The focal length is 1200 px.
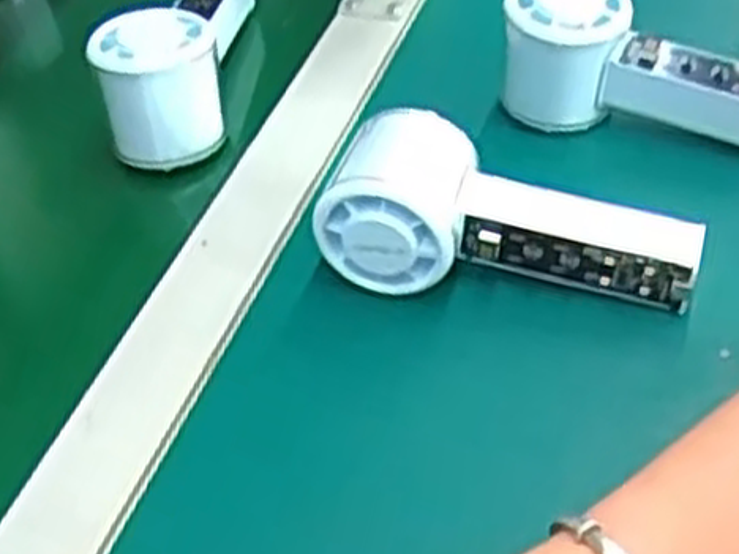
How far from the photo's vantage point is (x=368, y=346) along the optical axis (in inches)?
18.79

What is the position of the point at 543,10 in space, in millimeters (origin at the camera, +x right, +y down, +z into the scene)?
(77, -118, 525)

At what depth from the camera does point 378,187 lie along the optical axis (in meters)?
0.457

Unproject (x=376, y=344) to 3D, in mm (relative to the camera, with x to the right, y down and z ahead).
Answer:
(3, 27, 478)

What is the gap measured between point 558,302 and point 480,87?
0.913 feet

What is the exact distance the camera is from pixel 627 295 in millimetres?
479

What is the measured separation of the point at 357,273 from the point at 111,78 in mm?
149

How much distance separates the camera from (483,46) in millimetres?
757

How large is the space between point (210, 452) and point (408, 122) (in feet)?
0.496

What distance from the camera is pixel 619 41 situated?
1.736ft

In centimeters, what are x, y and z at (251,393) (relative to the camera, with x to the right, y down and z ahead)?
(-4.5, 4.5, 46.5)

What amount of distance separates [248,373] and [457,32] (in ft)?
1.083

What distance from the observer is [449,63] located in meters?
0.710

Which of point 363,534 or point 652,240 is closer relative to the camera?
point 363,534

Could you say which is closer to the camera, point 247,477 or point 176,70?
point 247,477

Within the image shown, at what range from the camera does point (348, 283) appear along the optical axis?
19.47 inches

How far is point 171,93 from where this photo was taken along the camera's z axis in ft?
1.786

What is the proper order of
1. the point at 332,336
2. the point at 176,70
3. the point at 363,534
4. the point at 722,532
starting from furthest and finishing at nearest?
1. the point at 176,70
2. the point at 332,336
3. the point at 363,534
4. the point at 722,532

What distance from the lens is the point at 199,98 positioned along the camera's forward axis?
553 mm

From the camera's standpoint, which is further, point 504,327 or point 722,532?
point 504,327

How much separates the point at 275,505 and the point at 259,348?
67 millimetres

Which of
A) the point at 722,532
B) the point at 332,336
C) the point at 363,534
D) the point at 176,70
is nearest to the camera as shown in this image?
the point at 722,532

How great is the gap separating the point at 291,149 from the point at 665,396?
218 millimetres
